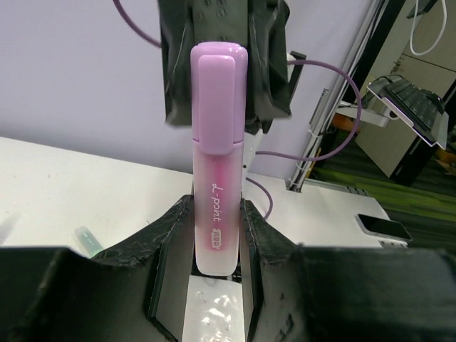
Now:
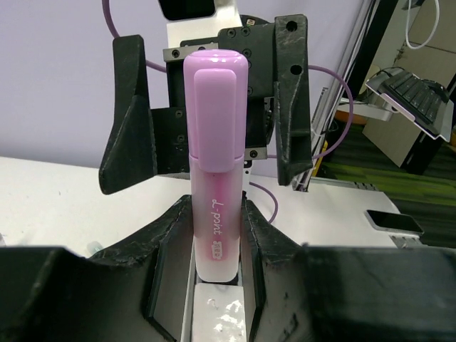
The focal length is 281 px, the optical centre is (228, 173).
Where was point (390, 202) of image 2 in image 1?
[381, 208]
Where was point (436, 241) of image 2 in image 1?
hidden
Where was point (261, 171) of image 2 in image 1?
[258, 169]
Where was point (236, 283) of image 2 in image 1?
[225, 278]
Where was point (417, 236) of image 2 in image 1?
[405, 243]
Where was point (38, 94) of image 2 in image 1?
[34, 72]
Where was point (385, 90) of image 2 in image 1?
[385, 95]
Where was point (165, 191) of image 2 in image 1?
[158, 182]
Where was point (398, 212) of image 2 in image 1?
[388, 218]
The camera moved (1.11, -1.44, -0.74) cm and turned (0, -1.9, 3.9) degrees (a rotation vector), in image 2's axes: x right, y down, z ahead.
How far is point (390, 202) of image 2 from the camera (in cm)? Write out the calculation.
In image 1: (381, 208)
Lens distortion: small
With the camera's turn undone = (381, 208) rotated by (0, 1.9, -3.9) degrees = (395, 198)
Shift in x = 395 - 390 = 5 px, too small to triangulate
Estimated depth ≈ 87.6 cm
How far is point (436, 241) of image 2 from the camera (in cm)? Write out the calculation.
In image 1: hidden, so can't triangulate
Estimated depth ≈ 205.2 cm
